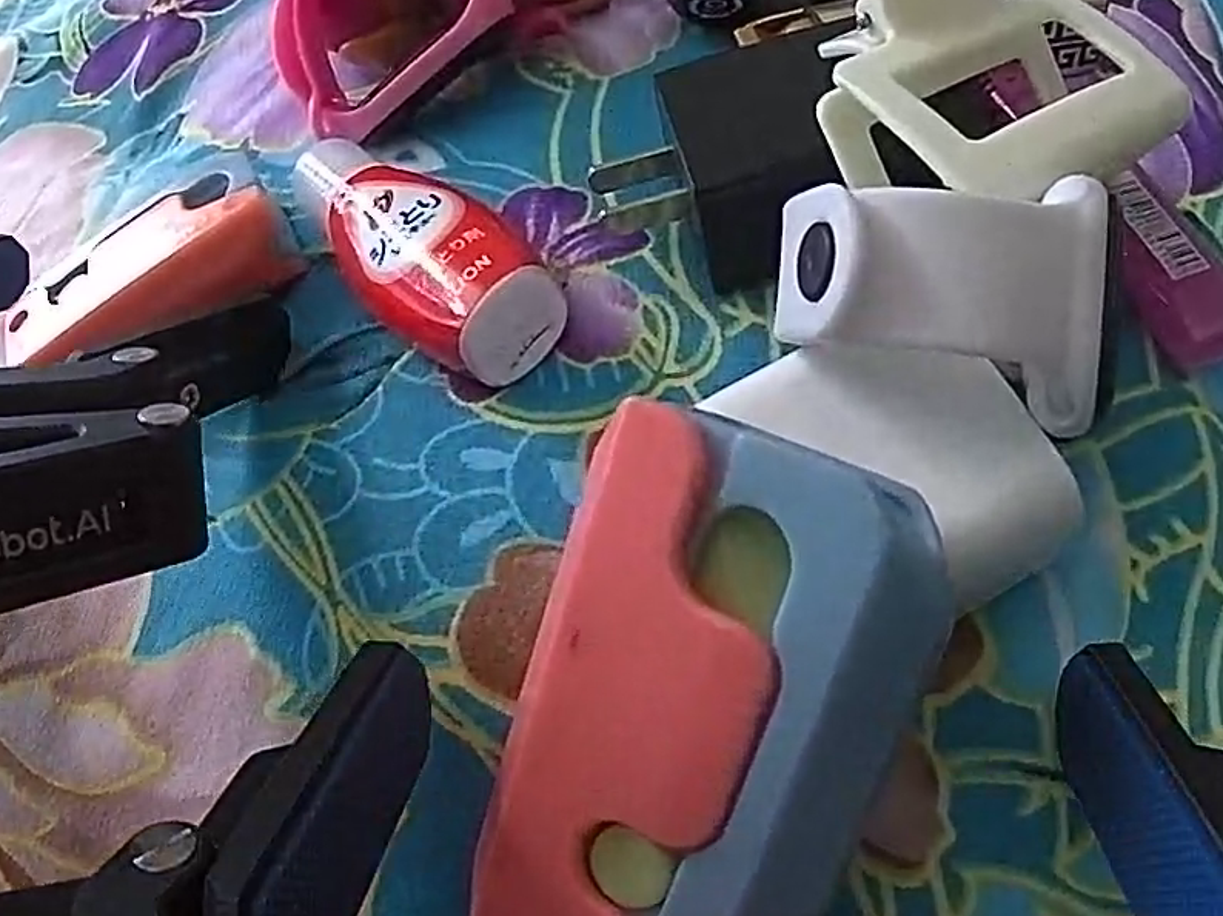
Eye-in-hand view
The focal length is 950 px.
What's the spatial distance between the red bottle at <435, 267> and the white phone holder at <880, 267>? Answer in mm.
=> Just about 81 millimeters.
